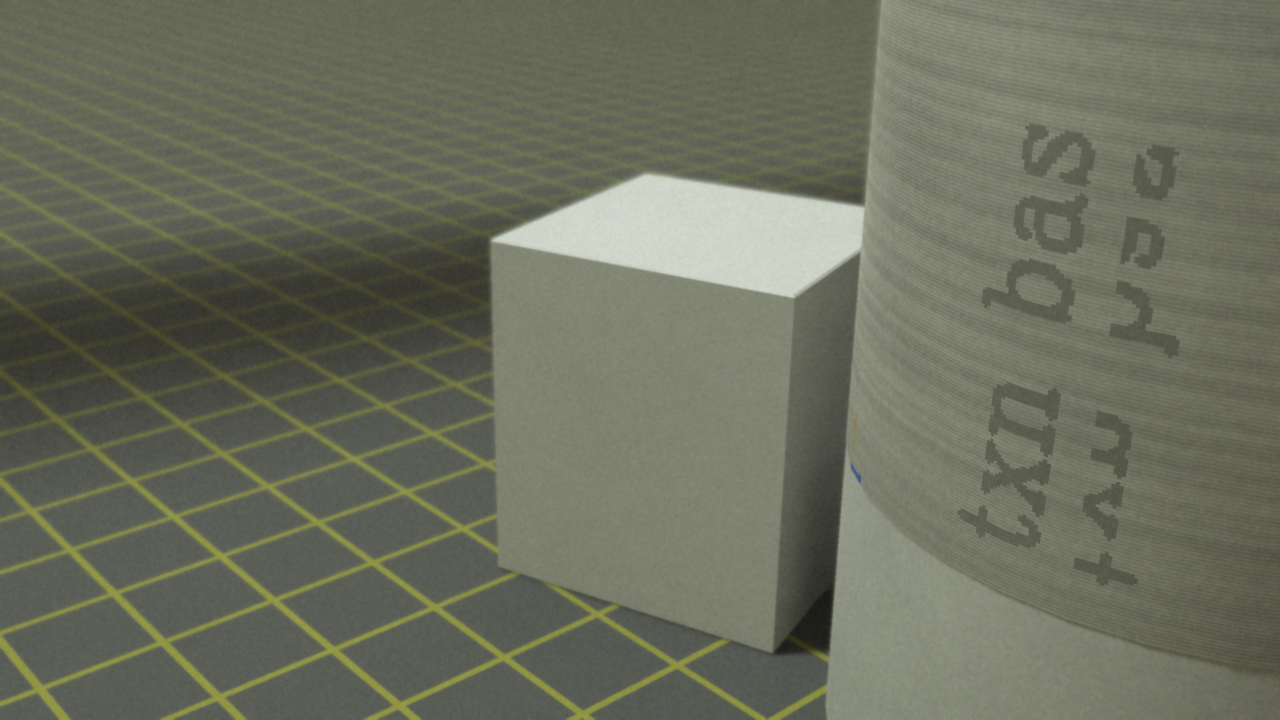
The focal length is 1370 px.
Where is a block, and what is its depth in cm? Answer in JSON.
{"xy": [677, 400], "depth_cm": 19.3}
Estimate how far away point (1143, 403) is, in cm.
12.5
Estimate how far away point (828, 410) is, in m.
0.200
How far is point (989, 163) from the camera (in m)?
0.130
